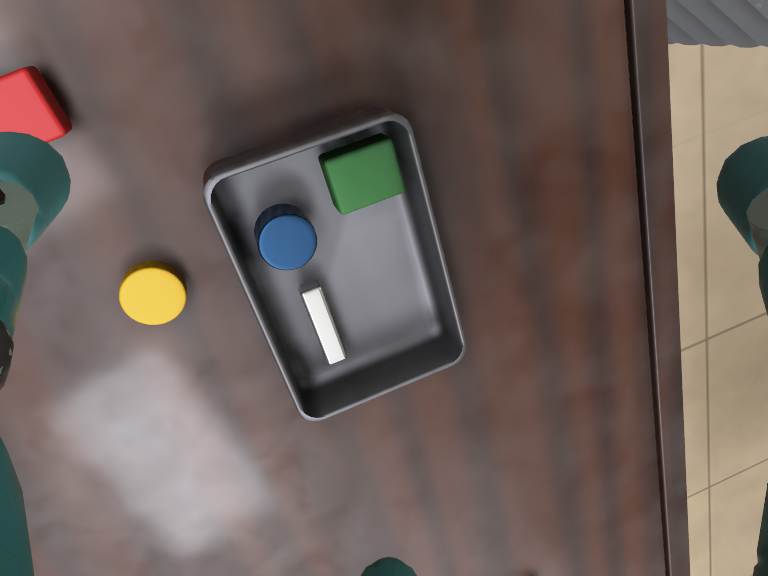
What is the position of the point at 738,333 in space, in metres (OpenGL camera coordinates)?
(0.930, -0.119, -1.543)

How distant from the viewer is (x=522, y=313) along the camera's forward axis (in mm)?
335

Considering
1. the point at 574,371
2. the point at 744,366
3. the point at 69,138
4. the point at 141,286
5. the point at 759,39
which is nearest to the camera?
the point at 69,138

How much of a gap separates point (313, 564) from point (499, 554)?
13.4 centimetres

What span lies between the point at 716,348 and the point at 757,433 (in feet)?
1.33

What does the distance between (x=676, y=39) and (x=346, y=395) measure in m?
0.58

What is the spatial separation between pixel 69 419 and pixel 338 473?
5.73 inches

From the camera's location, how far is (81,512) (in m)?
0.30

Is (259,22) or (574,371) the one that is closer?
(259,22)

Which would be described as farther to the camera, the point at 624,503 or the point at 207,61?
the point at 624,503

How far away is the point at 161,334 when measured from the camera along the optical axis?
28.0 cm

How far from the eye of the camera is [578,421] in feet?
1.26

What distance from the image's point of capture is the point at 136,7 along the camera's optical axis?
22.6 cm

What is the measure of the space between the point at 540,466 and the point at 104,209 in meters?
0.30

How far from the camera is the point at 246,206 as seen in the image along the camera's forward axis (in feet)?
0.87

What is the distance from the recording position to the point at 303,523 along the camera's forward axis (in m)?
0.35

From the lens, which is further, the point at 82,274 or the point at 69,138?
the point at 82,274

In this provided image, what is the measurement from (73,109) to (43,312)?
90 mm

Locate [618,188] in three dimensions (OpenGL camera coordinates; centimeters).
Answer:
(12.8, 5.4, -32.0)

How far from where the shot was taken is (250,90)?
9.79 inches

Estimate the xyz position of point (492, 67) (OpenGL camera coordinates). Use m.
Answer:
(0.051, 0.103, -0.274)

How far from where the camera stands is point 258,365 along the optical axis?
0.987 feet

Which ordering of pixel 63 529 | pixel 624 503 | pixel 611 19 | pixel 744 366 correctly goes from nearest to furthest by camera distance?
pixel 611 19 → pixel 63 529 → pixel 624 503 → pixel 744 366
